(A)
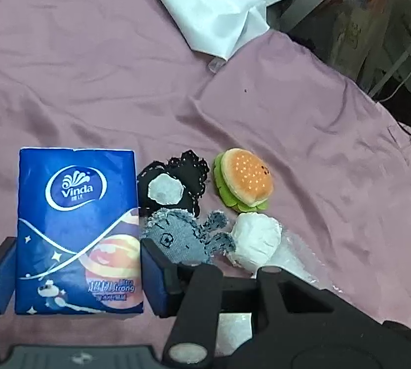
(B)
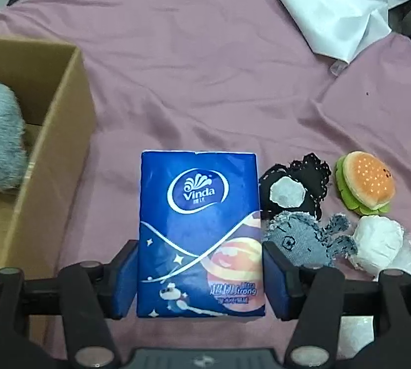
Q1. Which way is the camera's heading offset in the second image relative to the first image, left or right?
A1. left

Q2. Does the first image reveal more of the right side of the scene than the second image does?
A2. yes

